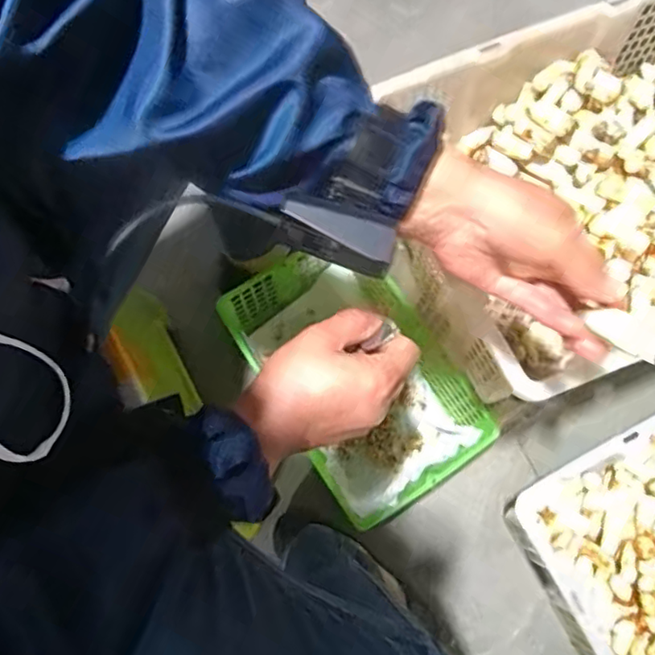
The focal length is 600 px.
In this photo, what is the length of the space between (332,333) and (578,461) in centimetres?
40.2

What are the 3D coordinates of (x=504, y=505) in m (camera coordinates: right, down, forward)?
(0.235, 0.236, 0.789)

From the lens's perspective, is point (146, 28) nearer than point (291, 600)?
Yes

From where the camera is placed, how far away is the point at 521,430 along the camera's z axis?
2.669 feet

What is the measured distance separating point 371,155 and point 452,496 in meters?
0.569

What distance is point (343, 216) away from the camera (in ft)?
1.130

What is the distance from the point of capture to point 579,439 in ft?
2.695

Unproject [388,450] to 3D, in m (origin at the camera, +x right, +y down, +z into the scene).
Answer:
(0.081, 0.164, 0.796)

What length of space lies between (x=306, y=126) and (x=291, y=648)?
290 mm

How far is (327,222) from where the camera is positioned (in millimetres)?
343

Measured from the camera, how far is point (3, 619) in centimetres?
27.2

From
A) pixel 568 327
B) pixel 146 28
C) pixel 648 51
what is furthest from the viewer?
pixel 648 51

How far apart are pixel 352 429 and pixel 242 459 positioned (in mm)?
80

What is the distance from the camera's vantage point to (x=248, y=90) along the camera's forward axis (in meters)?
0.313

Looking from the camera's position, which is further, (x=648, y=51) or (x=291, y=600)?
(x=648, y=51)

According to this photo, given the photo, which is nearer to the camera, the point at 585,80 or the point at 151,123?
the point at 151,123

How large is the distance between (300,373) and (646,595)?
20.95 inches

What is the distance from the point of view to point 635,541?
0.692 metres

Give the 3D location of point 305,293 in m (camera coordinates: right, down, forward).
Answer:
(-0.032, -0.050, 0.871)

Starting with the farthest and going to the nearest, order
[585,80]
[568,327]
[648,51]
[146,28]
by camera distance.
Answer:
[648,51] → [585,80] → [568,327] → [146,28]

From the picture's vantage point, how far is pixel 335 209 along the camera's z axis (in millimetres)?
348

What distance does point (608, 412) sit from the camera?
33.05 inches

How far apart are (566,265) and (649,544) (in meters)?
0.467
